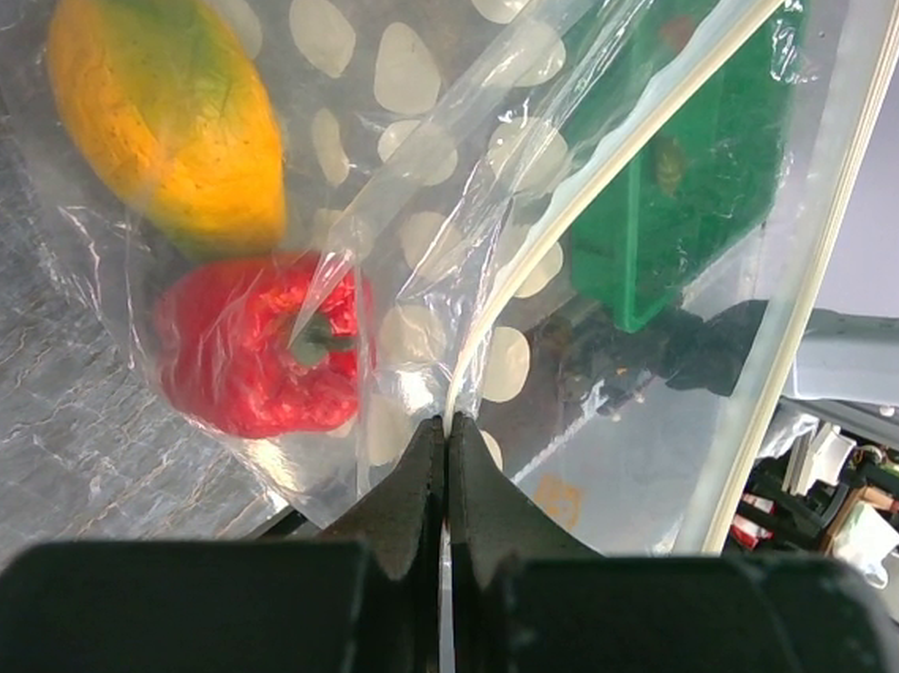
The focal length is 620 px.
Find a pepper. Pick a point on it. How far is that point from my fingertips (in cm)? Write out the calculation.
Where the fingertips would meet: pixel (447, 429), depth: about 14.9 cm
Pepper: pixel (233, 372), depth: about 21.7 cm
Ahead = object depth - fingertip depth = 21.7 - 14.9 = 6.8 cm
Right of the fingertips: about -7.6 cm
Down from the fingertips: about -1.2 cm
Straight-line distance = sqrt(ahead^2 + right^2 + down^2) = sqrt(6.8^2 + (-7.6)^2 + (-1.2)^2) = 10.3 cm
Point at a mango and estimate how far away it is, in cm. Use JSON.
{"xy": [163, 103], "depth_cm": 19.1}
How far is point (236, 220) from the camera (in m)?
0.21
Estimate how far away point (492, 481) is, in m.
0.11
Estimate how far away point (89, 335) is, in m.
0.26
